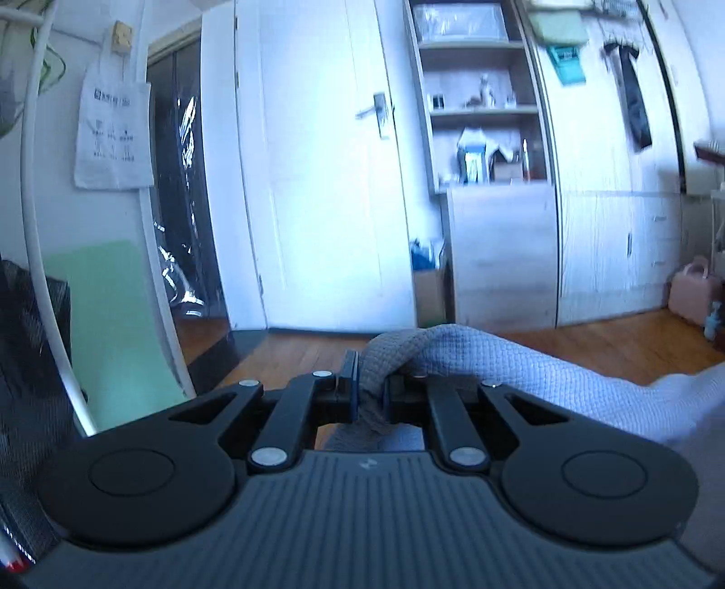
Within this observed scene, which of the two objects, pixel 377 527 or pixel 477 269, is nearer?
pixel 377 527

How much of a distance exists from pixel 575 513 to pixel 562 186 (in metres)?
1.872

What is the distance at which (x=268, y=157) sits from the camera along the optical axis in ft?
5.803

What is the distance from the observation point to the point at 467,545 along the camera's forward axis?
0.043m

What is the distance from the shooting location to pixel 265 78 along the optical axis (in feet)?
5.414

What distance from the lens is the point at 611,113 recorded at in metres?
1.337

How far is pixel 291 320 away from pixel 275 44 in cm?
174.7

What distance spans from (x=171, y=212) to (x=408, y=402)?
103.23 inches

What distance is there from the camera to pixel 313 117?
1.654 metres

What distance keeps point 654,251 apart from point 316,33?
2.391 meters

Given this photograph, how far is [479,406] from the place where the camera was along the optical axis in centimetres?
9.0

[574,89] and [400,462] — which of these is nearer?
[400,462]

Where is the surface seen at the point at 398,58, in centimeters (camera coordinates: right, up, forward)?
(17.8, 136.3, 151.5)

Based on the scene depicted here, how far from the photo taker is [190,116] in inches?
77.98

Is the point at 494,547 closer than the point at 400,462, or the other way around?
the point at 494,547

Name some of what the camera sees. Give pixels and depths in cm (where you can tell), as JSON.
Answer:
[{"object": "white door", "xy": [326, 181], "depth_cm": 172.0}, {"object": "pink case", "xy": [693, 290]}, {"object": "white pole", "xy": [32, 204]}, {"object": "green panel", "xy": [113, 326], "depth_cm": 64.3}, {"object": "grey knitted garment", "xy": [521, 363]}]

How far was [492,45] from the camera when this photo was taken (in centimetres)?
136.4

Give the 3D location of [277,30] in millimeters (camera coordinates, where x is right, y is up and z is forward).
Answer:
(-569, 1725, 1557)
